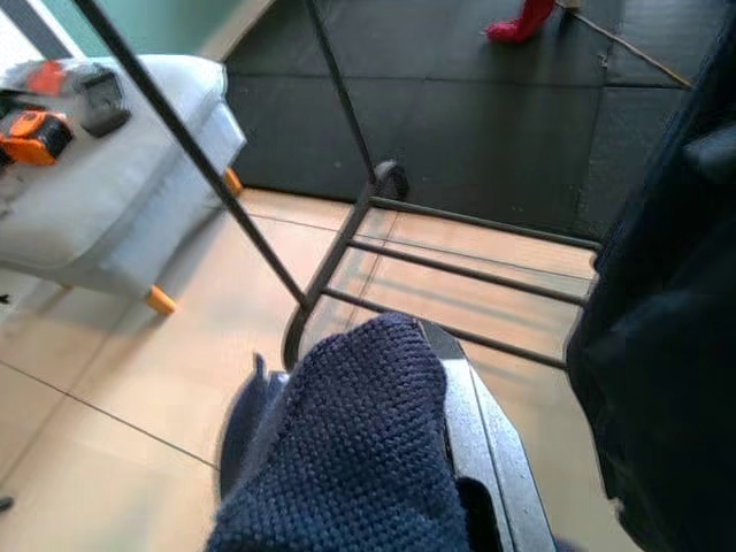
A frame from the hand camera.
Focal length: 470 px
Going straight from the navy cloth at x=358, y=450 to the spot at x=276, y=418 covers 1.4 centimeters.
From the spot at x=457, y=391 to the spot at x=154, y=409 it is 102.7 centimeters.
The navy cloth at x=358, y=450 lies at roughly 6.0 centimeters from the camera.
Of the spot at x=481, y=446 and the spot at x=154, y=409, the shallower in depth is the spot at x=481, y=446.
